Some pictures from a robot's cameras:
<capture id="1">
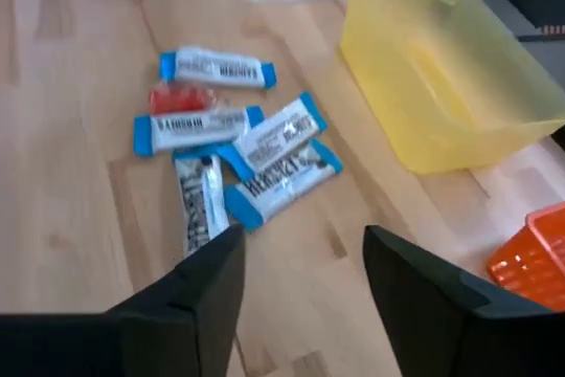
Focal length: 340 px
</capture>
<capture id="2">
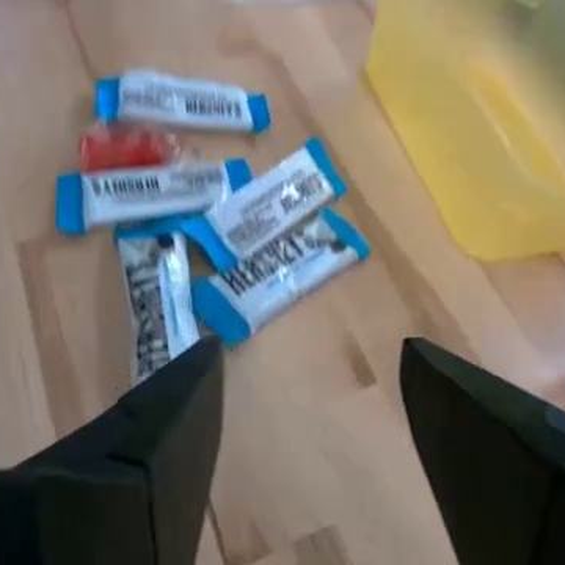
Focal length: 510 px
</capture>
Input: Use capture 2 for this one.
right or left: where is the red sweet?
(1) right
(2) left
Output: 2
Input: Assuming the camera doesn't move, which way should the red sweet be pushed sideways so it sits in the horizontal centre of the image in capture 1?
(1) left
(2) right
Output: 2
